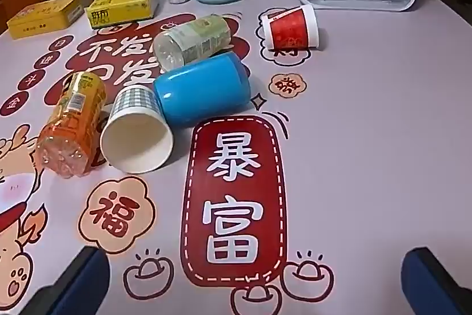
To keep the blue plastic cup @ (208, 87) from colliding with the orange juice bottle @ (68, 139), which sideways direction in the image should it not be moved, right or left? left
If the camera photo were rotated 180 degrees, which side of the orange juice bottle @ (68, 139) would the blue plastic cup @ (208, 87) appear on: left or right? left
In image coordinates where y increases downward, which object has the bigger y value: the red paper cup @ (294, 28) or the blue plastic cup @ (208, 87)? the blue plastic cup
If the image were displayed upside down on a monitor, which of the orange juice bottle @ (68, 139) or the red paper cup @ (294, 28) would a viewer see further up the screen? the orange juice bottle
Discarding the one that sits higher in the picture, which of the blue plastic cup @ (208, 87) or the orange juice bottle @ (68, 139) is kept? the orange juice bottle
